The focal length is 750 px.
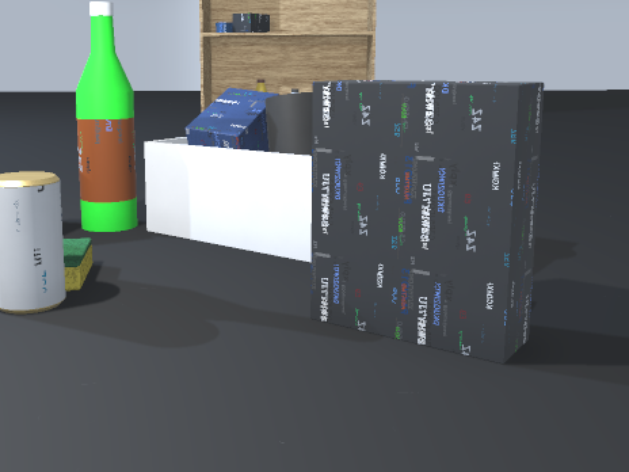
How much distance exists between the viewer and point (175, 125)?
2548 millimetres

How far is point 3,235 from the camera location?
2.113ft

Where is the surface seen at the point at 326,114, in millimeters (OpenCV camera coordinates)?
(9, -101, 620)

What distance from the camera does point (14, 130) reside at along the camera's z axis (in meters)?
2.34

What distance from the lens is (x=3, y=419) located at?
0.47 metres

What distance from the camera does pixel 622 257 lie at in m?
0.90

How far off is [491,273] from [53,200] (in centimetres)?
38.1

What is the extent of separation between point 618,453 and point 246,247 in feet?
1.71

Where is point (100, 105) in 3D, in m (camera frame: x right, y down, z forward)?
(-0.276, -0.169, 0.941)

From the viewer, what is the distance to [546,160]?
1.71m

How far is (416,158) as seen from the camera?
23.06 inches

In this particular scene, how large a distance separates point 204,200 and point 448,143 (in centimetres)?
42.7

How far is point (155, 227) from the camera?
0.98 m

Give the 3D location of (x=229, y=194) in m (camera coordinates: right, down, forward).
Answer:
(-0.103, -0.050, 0.899)

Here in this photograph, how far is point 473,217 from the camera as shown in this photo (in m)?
0.57
